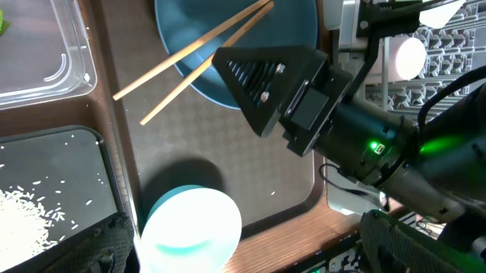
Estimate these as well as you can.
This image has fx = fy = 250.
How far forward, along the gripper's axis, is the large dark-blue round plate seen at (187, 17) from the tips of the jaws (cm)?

~24.8 cm

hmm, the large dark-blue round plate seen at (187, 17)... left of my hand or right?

left

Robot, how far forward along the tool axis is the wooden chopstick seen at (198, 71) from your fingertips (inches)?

~7.3 in

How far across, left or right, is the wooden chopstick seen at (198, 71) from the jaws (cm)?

left: 4.7 cm

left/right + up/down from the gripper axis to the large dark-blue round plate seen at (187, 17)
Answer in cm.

left: 6.6 cm / up: 7.1 cm

